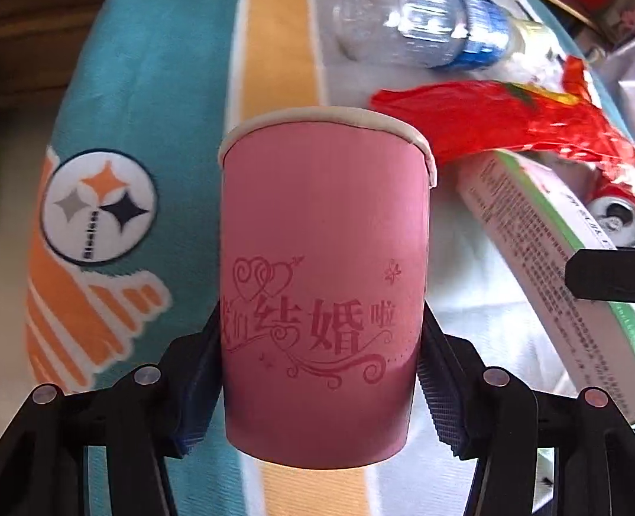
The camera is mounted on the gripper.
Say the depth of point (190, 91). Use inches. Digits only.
6.9
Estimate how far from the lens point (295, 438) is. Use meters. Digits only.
0.079
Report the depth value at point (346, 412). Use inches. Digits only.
3.1
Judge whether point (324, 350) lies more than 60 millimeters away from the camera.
yes
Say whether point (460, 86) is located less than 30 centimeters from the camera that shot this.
yes
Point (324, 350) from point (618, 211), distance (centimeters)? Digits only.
25.2
